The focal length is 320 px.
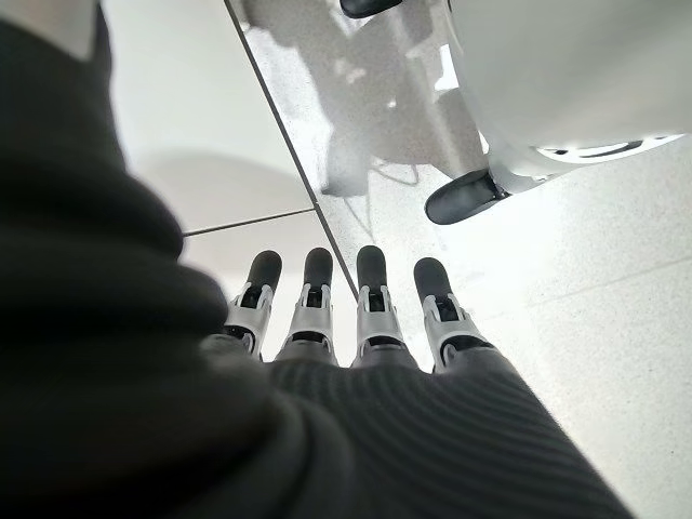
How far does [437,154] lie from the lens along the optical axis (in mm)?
537

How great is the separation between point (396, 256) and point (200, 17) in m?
0.46

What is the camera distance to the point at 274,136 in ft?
1.57

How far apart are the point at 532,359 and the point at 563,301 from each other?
11.5 cm

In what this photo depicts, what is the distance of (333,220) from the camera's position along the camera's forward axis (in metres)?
0.60

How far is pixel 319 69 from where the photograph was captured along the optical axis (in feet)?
1.83

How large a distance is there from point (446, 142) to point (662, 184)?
0.32 m

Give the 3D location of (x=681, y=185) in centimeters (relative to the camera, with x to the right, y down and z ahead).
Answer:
(53.4, -11.3, 45.4)

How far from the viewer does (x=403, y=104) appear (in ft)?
1.76

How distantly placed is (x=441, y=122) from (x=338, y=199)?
8.25 inches

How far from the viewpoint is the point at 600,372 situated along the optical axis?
53.3 centimetres

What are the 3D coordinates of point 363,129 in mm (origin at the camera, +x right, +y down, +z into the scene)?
(80, -232, 559)

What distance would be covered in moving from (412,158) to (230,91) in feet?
1.01

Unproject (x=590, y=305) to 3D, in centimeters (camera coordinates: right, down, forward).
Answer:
(44.5, 7.0, 51.9)

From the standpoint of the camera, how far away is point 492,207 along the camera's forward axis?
1.749ft

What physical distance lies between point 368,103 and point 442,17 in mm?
163

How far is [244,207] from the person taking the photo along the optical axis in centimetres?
36.9

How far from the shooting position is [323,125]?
0.57 m
